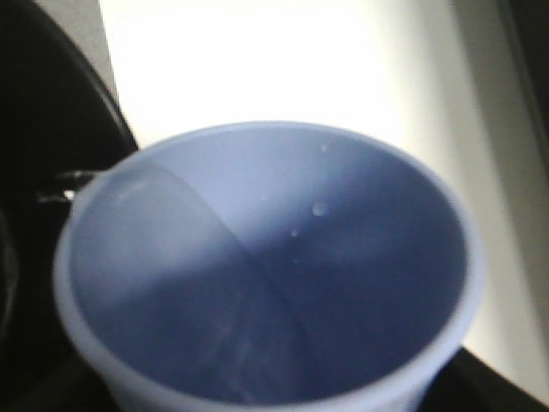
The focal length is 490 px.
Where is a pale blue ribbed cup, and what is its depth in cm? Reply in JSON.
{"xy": [268, 285], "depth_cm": 14.6}
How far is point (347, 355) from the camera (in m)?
0.141
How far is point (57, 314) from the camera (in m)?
0.209
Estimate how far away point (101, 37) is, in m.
0.438
